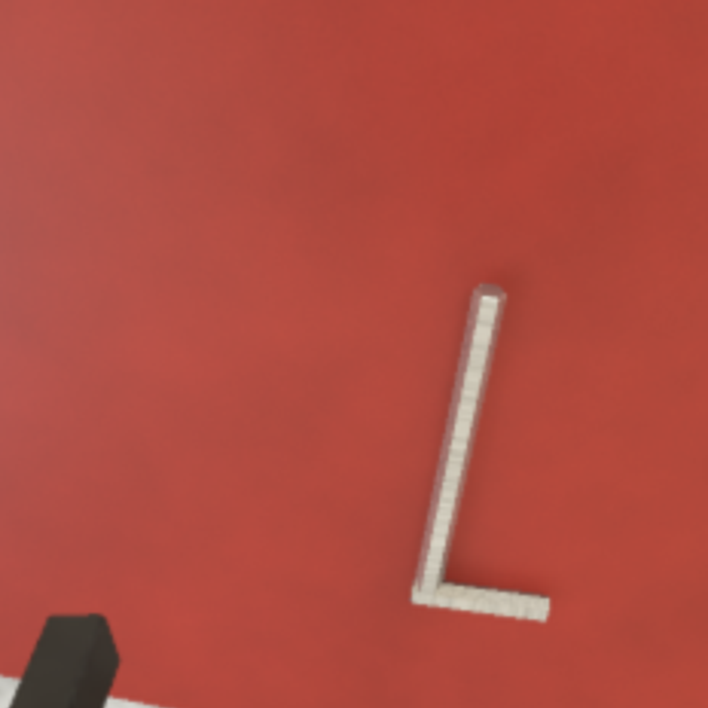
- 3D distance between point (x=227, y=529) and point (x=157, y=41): 0.110 m
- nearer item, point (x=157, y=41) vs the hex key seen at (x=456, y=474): point (x=157, y=41)
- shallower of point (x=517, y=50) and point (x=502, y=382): point (x=517, y=50)
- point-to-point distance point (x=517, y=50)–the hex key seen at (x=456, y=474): 0.089 m
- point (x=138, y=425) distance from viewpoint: 0.253 m
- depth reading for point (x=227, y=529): 0.267 m
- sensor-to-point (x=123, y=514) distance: 0.268 m
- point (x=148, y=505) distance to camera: 0.265 m
